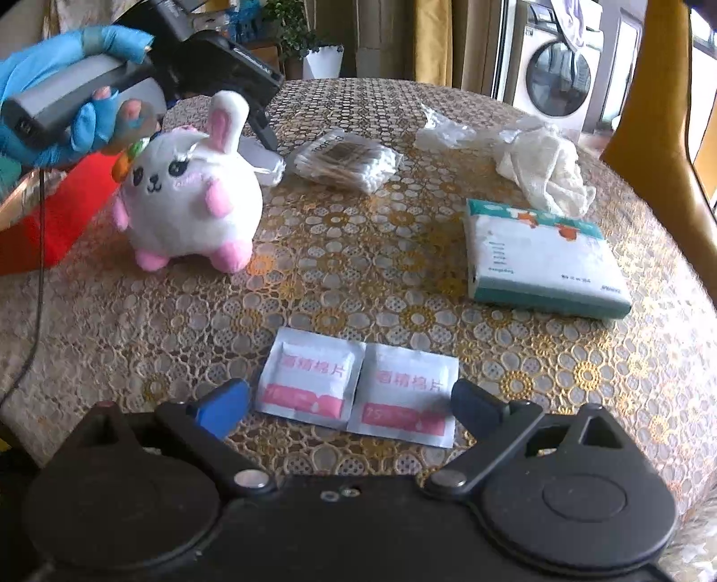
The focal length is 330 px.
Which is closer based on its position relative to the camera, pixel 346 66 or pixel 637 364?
pixel 637 364

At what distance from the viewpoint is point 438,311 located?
188 millimetres

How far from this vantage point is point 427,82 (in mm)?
1263

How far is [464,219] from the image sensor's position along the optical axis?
23.2cm

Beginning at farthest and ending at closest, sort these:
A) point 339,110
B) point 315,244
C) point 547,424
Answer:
point 339,110 → point 315,244 → point 547,424

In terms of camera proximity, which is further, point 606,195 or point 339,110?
point 339,110

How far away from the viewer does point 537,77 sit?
1.195 meters

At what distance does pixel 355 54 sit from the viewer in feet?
4.541

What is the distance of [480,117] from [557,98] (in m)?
1.534

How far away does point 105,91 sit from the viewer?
0.409 ft

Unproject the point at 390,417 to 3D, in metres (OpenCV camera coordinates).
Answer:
(0.017, 0.051, 0.147)

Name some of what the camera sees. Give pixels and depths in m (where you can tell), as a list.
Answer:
- white cloth [547, 170]: 0.214 m
- washing machine [556, 76]: 1.184 m
- gold flower-lace cloth [359, 278]
- swab bag [345, 164]: 0.252 m
- tissue pack [542, 260]: 0.182 m

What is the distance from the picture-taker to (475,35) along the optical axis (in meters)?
1.039

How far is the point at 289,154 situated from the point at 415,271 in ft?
0.682

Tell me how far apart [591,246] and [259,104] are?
265 mm

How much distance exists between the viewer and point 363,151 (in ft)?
0.835

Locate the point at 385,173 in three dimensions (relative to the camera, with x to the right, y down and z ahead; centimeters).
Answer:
(2.6, -10.6, 25.3)

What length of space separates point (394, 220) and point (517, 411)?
0.604 feet
